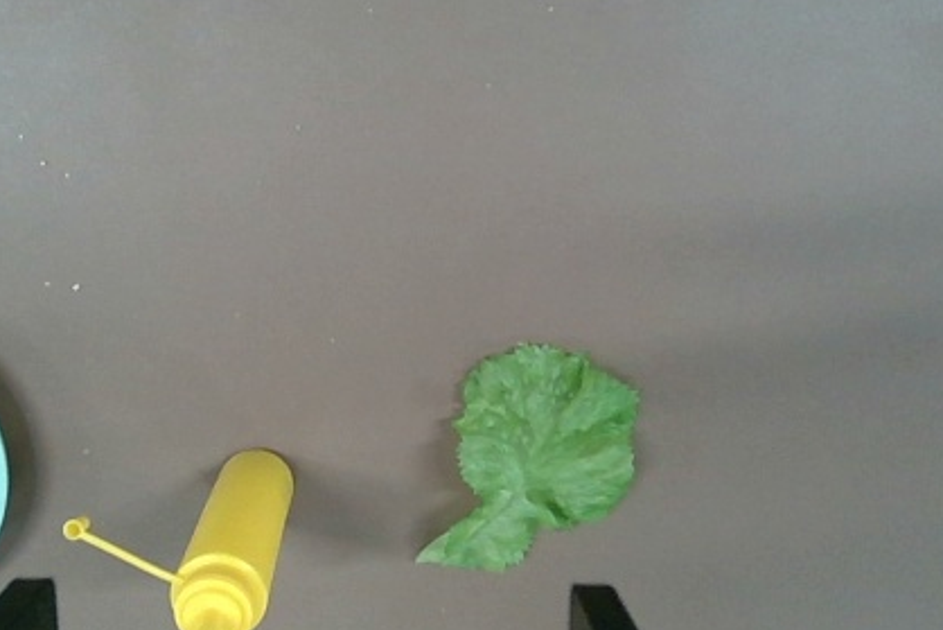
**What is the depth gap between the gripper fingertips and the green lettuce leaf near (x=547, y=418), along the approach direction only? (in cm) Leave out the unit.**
36.8

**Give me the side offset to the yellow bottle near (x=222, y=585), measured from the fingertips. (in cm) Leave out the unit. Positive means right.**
-6.1

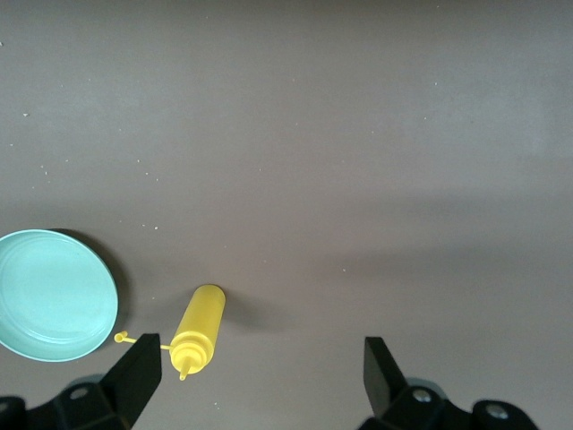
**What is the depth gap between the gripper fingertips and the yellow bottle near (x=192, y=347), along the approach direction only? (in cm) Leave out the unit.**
19.1

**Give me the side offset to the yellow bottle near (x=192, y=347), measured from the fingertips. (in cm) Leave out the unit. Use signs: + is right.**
-9.0

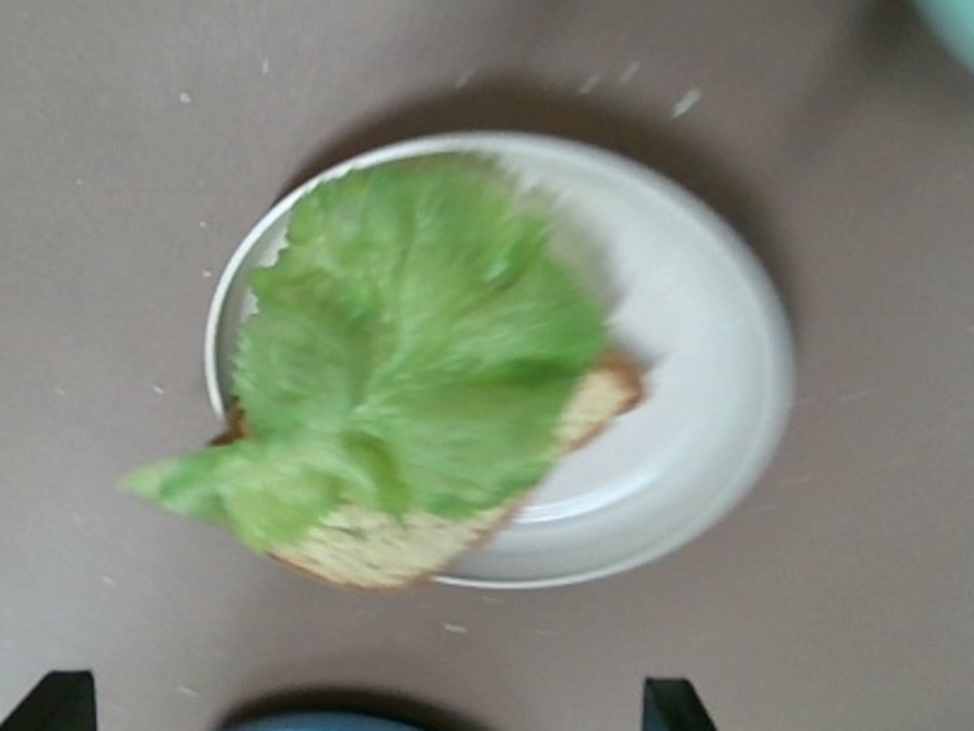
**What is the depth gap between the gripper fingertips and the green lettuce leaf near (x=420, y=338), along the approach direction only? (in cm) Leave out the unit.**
11.8

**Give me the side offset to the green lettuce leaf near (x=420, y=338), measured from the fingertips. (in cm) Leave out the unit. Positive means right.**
0.6

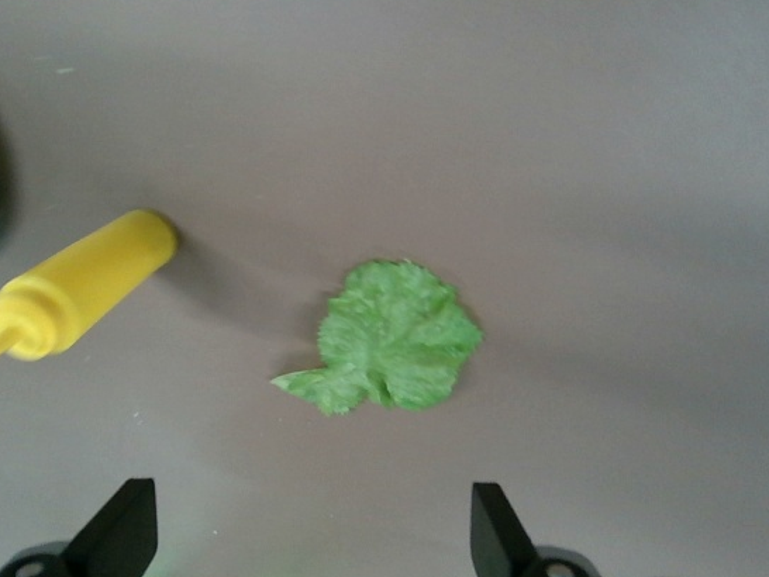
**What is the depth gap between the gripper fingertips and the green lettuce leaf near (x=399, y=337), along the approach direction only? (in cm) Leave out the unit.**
24.6

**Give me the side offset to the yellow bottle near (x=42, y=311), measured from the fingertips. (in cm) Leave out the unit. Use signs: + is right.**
-15.4

